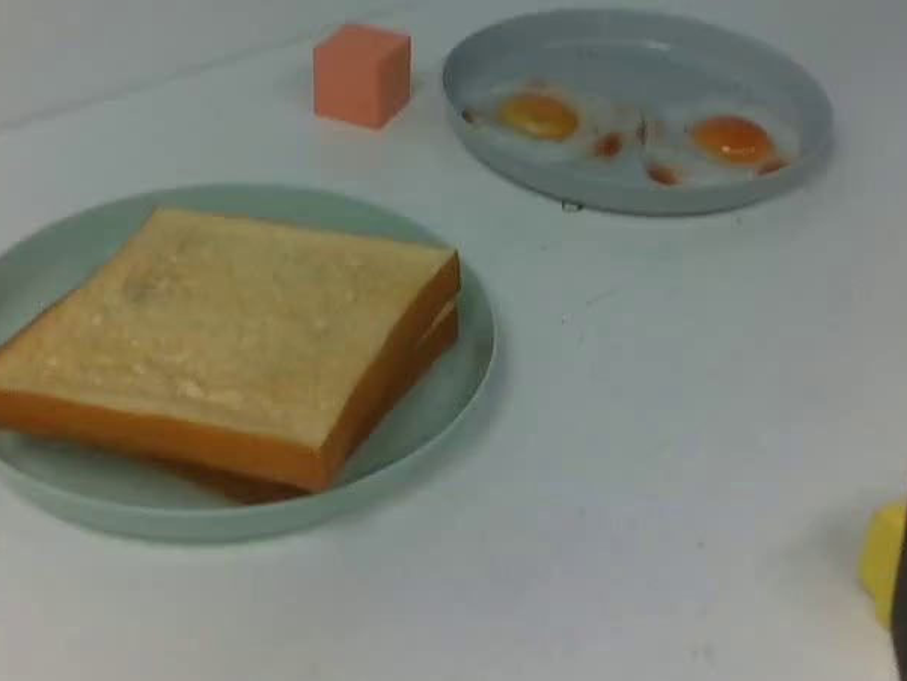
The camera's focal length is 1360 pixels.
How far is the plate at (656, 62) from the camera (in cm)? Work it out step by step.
True span ≈ 18.3 cm
Edge pixels: (446, 95), (831, 130)
Span in the image = √((831 − 446)² + (130 − 95)²) = 387 px
Distance = focal length × true span ÷ span in the image = 1360 × 18.3 ÷ 387 = 64.3 cm
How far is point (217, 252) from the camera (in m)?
0.470
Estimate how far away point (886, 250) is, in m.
0.569
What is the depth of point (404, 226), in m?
0.538
